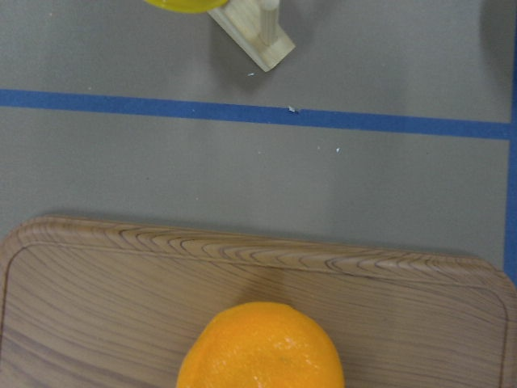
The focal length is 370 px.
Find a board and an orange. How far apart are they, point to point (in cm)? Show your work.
Board: at (97, 292), depth ≈ 20.5 cm
Orange: at (260, 345), depth ≈ 16.7 cm
Difference across the image ≈ 9.0 cm
Depth difference = 20.5 − 16.7 = 3.8 cm
Straight-line distance = √(difference across the image² + depth difference²) = √(9.0² + 3.8²) = 9.8 cm
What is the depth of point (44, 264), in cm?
20.5
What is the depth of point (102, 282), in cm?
20.6
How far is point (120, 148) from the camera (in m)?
0.218
